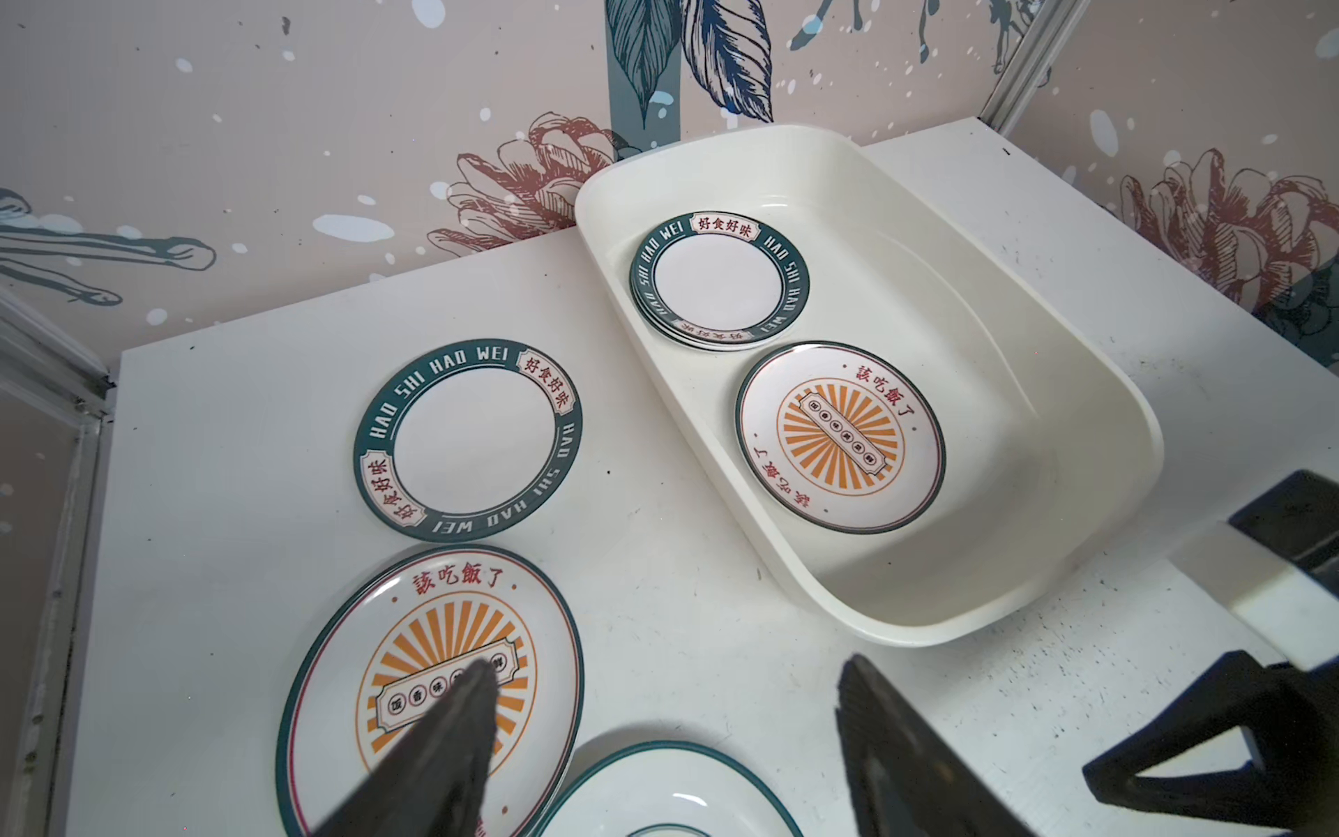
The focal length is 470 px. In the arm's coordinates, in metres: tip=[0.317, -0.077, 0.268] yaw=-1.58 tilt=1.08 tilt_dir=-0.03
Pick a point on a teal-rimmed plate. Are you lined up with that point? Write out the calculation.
Teal-rimmed plate: at (667, 789)
Where the gripper would land, going straight down: (646, 737)
Error right in the picture ≈ 0.012 m
Error up in the picture ≈ -0.025 m
Picture right, in the arm's axes = (cos(yaw), sin(yaw)) = (cos(-1.58), sin(-1.58)) = (-0.009, -1.000)
Picture up, in the arm's axes = (-sin(yaw), cos(yaw)) = (1.000, -0.009)
Move = error right * picture right + error up * picture up = 0.012 * (-0.009, -1.000) + (-0.025) * (1.000, -0.009) = (-0.025, -0.012) m
New position = tip + move = (0.317, -0.077) + (-0.025, -0.012) = (0.292, -0.089) m
Length of the move = sqrt((-0.025)^2 + (-0.012)^2) = 0.028 m
Lined up (within 0.02 m)? 0.028 >= 0.02, so no
